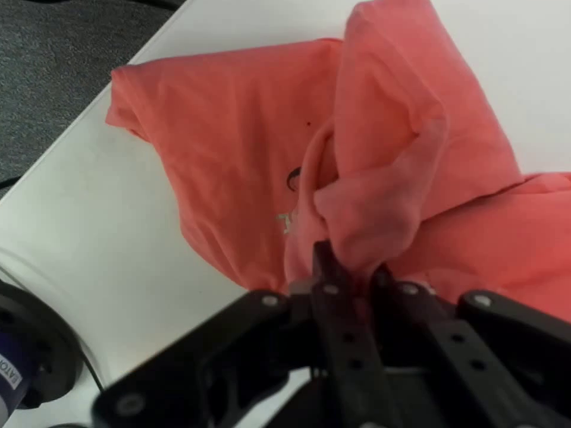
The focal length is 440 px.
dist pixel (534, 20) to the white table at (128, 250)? 0.311 m.
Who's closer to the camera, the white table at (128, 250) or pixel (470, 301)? Pixel (470, 301).
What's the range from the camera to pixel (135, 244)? 0.342 m.
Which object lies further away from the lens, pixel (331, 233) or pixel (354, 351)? Pixel (331, 233).
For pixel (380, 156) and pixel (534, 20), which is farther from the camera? Pixel (534, 20).
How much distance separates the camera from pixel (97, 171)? 0.311 m.
